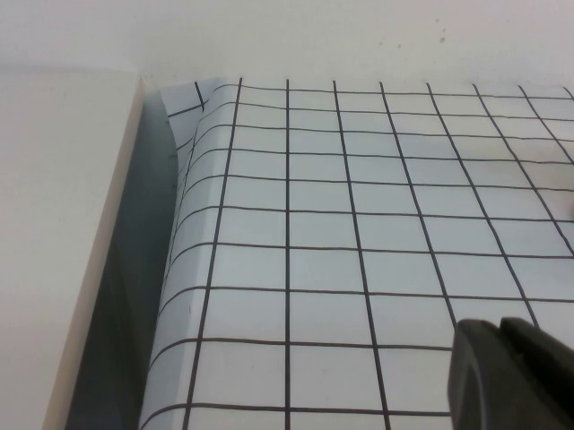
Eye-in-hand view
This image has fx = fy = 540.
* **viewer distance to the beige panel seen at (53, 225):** 400 mm
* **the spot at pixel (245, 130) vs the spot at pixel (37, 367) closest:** the spot at pixel (37, 367)
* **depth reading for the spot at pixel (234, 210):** 407 mm
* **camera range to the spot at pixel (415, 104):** 566 mm
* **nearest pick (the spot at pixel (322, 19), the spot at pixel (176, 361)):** the spot at pixel (176, 361)
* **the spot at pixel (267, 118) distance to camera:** 526 mm
